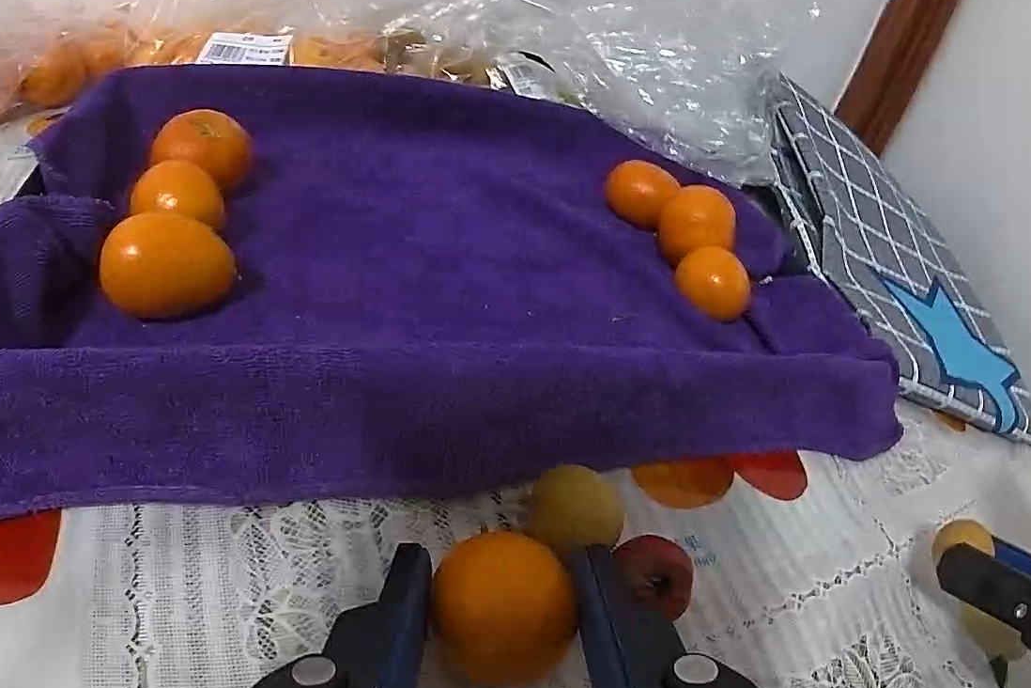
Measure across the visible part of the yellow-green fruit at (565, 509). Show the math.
Physical size: about 2.3 cm
Opposite edges: (528, 509), (623, 509)
Apparent size = 623 - 528 = 95 px
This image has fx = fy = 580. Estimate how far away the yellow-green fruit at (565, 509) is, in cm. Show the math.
Depth = focal length * physical size / apparent size = 580 * 2.3 / 95 = 14.0 cm
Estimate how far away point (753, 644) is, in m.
0.145
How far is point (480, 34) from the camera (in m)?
0.304
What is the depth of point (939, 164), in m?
0.470
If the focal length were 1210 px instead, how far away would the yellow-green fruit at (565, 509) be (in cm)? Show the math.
Depth = focal length * physical size / apparent size = 1210 * 2.3 / 95 = 29.3 cm
